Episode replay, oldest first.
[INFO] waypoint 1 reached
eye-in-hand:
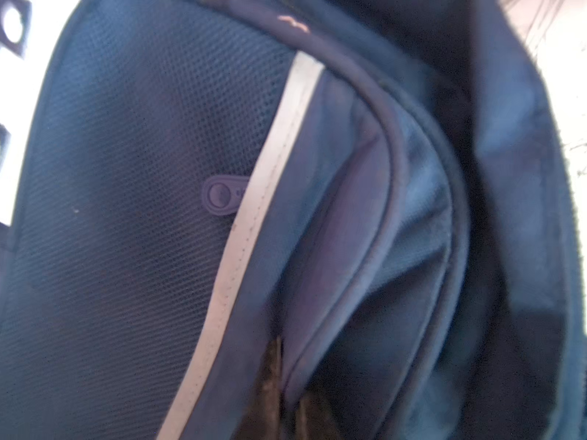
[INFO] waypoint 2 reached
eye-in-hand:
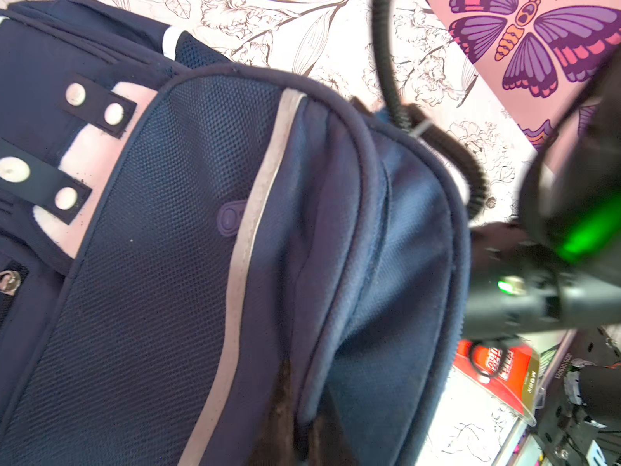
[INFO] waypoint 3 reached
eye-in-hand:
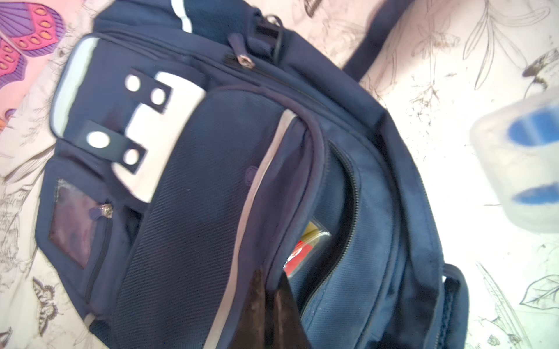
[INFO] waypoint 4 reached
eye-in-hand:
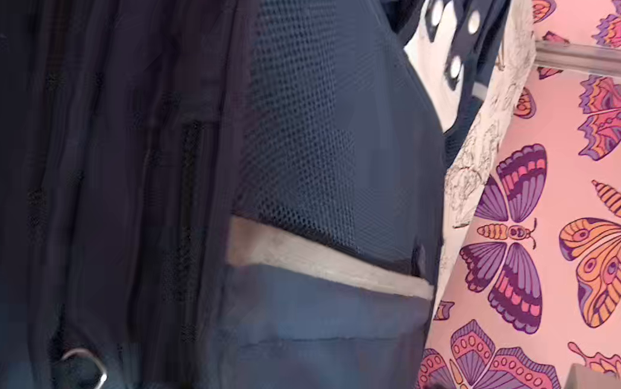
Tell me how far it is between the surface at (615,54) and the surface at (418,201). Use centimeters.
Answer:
The 3D distance between the surface at (615,54) and the surface at (418,201) comes to 73.6 cm.
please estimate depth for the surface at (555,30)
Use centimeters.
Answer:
The surface at (555,30) appears at a camera distance of 73.1 cm.
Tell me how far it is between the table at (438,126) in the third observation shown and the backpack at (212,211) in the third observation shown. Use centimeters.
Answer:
The Euclidean distance from the table at (438,126) in the third observation shown to the backpack at (212,211) in the third observation shown measures 22.3 cm.
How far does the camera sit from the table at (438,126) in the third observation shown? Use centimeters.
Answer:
Judging by eye, the table at (438,126) in the third observation shown is 18.9 cm from the camera.
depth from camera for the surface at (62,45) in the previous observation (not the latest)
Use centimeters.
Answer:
The camera sees the surface at (62,45) in the previous observation (not the latest) at a depth of 34.3 cm.
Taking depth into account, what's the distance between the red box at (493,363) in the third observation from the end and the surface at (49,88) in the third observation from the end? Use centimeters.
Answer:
The distance separating the red box at (493,363) in the third observation from the end and the surface at (49,88) in the third observation from the end is roughly 50.7 cm.
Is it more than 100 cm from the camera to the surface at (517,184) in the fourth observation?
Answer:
no
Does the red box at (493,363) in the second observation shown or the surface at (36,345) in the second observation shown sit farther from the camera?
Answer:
Between the surface at (36,345) in the second observation shown and the red box at (493,363) in the second observation shown, the one that lies farther from the camera is the red box at (493,363) in the second observation shown.
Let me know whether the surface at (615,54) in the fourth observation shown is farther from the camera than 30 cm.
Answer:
yes
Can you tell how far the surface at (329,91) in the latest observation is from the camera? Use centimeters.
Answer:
The surface at (329,91) in the latest observation has a depth from the camera of 12.9 cm.
